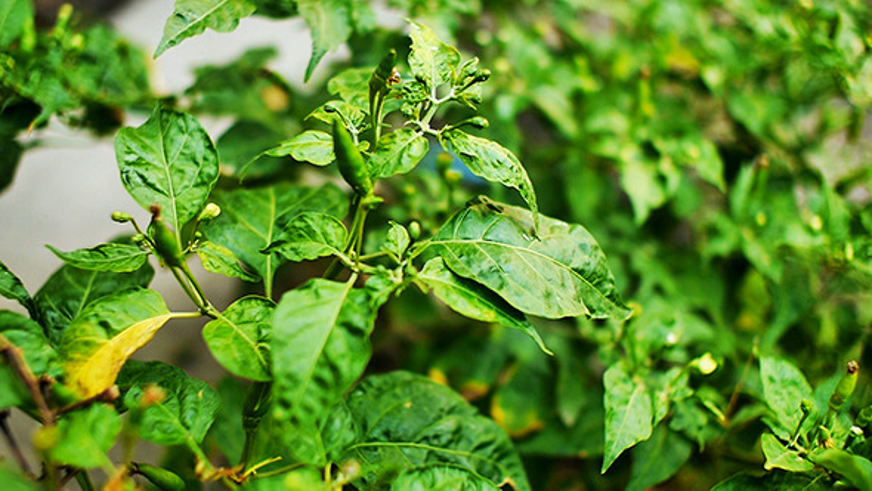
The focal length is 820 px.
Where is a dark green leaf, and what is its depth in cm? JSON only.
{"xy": [531, 262], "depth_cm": 28.0}
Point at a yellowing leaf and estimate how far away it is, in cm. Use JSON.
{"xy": [110, 337], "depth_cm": 26.1}
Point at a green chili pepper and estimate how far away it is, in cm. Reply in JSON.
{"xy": [351, 160], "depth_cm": 25.6}
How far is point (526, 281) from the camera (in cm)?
27.1
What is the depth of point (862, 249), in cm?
37.7
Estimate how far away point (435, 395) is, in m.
0.332
